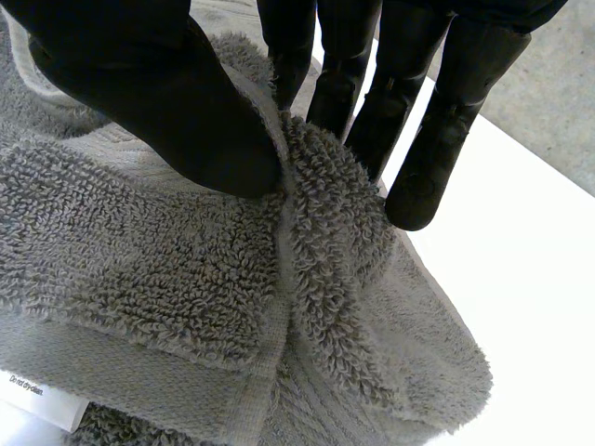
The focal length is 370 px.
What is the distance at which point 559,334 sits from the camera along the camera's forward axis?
0.388 m

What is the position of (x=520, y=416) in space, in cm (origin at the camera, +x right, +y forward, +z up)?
(20.0, 32.2, -17.5)

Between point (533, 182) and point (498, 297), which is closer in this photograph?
point (498, 297)

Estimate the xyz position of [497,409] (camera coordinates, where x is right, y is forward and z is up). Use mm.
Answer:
(180, 320, -167)

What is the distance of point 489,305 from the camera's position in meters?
0.385

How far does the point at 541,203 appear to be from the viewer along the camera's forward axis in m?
0.511

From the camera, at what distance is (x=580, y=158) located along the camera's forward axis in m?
0.549

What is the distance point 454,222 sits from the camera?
1.446 ft

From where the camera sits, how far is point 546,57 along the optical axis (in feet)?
1.723

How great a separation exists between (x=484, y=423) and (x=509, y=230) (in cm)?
24.6

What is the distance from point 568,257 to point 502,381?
0.225m

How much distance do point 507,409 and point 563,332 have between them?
132mm

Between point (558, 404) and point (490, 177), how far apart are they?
29.2 cm

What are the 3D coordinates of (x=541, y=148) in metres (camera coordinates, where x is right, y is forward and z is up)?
(0.390, 0.573, 0.113)

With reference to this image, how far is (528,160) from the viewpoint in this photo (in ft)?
1.855

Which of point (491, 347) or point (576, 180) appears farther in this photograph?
point (576, 180)

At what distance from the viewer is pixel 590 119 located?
0.524m

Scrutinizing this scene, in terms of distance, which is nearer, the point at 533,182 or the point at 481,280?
the point at 481,280

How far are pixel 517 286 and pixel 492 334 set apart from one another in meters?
0.081

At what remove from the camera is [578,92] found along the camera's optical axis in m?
0.519

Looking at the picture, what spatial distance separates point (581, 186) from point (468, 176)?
21.7 centimetres
